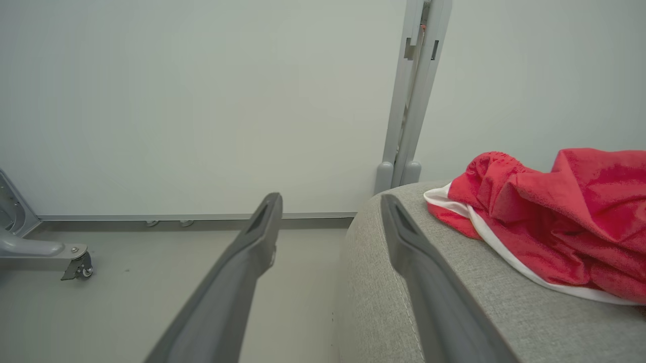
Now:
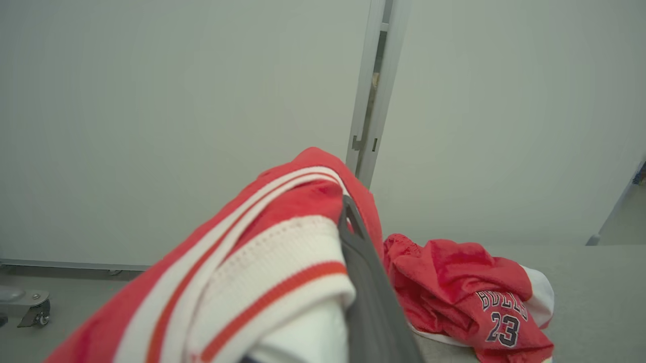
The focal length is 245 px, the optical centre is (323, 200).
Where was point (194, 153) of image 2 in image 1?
[210, 78]
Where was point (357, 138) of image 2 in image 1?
[411, 41]
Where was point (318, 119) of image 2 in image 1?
[360, 16]
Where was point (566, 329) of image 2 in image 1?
out of view
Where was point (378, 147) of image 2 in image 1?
[439, 53]
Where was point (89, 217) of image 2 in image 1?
[112, 166]
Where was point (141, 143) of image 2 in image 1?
[149, 72]
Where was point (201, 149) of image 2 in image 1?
[218, 73]
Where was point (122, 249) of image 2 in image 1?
[152, 199]
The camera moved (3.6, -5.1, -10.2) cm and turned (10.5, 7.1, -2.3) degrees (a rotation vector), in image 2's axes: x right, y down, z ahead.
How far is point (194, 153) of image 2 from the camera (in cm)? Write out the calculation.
In image 1: (210, 78)
Lens distortion: small
Corrected for the turn = (210, 78) rotated by (-10.5, -7.1, 2.3) degrees = (185, 119)
Parallax in y = 119 - 153 = -34 px
Pixels from centre = 119 - 200 = -81 px
Depth = (focal length * move down - pixels from centre * move ahead) / parallax = (245 * (-5.1) - (-81) * (-10.2)) / (-34) = (-1249.5 - 826.2) / (-34) = -2075.7 / (-34) = 61.0 cm
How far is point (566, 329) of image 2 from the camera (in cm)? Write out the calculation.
In image 1: out of view, so can't triangulate
Estimated depth ~ 30.3 cm
